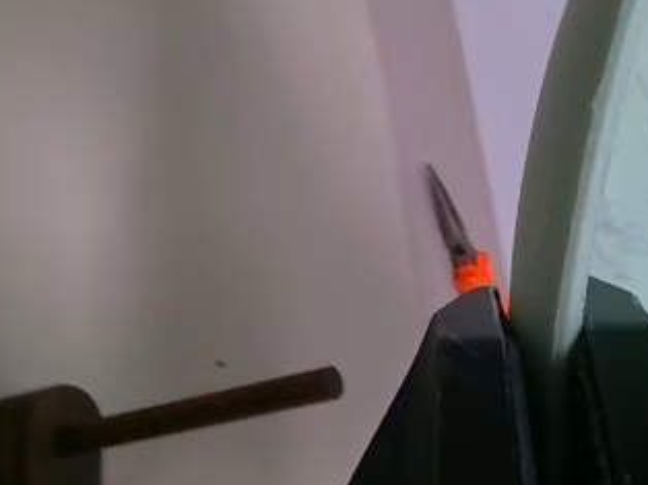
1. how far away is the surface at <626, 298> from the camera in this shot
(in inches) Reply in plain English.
The distance from the camera to the surface at <626, 298> is 3.1in.
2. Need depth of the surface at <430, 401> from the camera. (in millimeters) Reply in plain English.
In camera coordinates, the surface at <430, 401> has a depth of 70mm.
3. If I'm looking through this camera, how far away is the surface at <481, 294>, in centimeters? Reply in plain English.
Measured from the camera, the surface at <481, 294> is 8.5cm away.
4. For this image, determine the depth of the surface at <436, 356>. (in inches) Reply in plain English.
The estimated depth of the surface at <436, 356> from the camera is 2.9in.
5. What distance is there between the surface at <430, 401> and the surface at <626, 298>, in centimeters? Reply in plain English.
Going straight from the surface at <430, 401> to the surface at <626, 298> covers 2.4cm.
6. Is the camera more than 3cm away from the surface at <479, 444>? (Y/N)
Y
